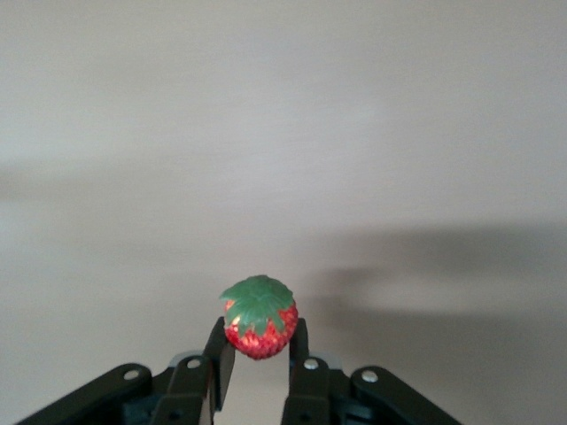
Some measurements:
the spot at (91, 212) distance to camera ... 27.0 cm.
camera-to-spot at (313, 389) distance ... 10.4 cm.
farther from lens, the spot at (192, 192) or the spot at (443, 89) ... The spot at (192, 192).
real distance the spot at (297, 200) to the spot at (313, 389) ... 14.0 cm.
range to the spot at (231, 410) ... 25.2 cm.
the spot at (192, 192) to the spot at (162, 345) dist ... 12.1 cm.
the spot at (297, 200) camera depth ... 22.9 cm.
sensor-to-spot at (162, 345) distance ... 26.3 cm.
